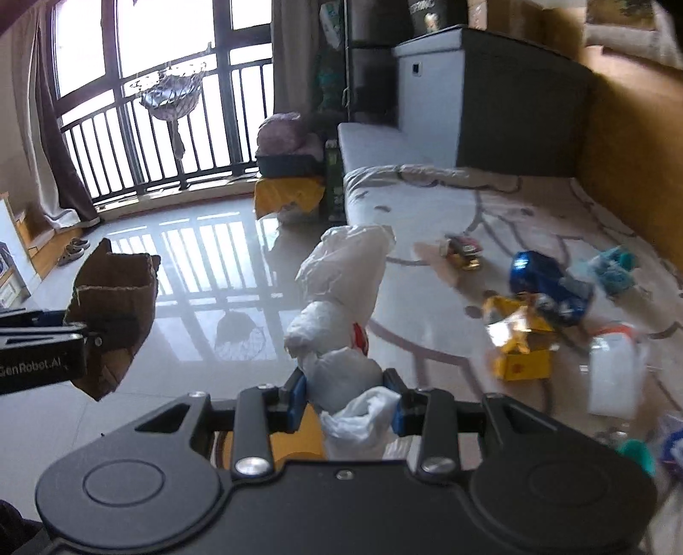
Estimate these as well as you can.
Prompt: How far off is the spot at (550,493) from the spot at (149,284)?
1. 8 inches 2. 12 inches
Response: 1

Prompt: How far off is the spot at (349,423) from whoever took this picture?
1. 6 inches 2. 4 inches 3. 14 inches 4. 10 inches
Response: 2

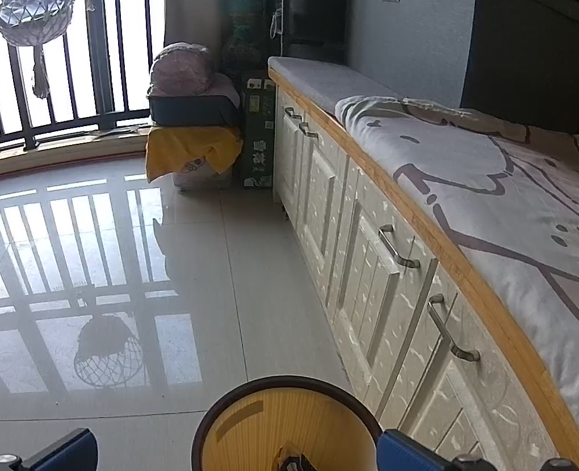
Prompt: How far off is the spot at (564,184) from the spot at (282,104)?
1. 78 inches 2. 37 inches
Response: 2

Prompt: How far off is the spot at (179,252) from whoever took this picture?
1. 31 inches 2. 51 inches 3. 83 inches
Response: 2

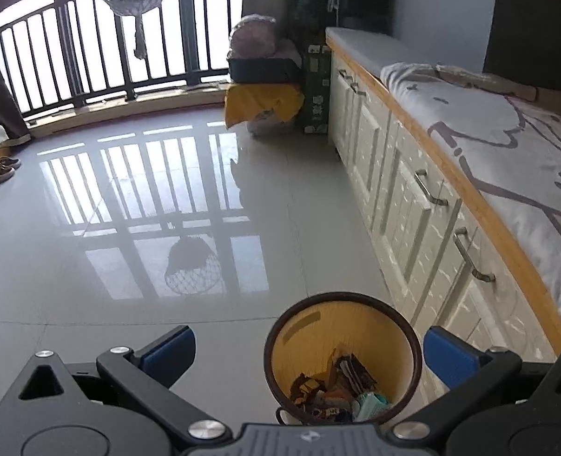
Prompt: How far off is the spot at (143,100) from the spot at (351,73)?
1. 27 inches 2. 58 inches 3. 13 inches
Response: 2

Prompt: How far off is the spot at (143,100) from whoever took this picture?
1. 123 inches 2. 77 inches 3. 31 inches 4. 49 inches
Response: 2

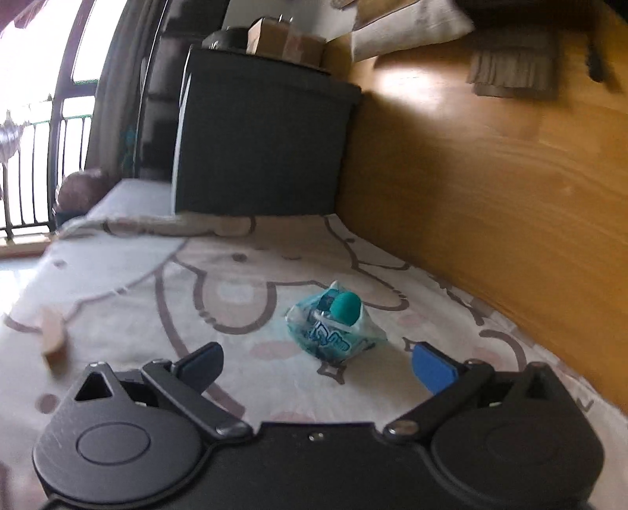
Prompt: How far off is the spot at (251,100) from the spot at (369,229)?
1. 9 inches 2. 5 inches 3. 14 inches
Response: 3

Prompt: How far off is the spot at (321,281) from whoever took this picture?
1. 72 inches 2. 16 inches 3. 8 inches 4. 34 inches
Response: 2

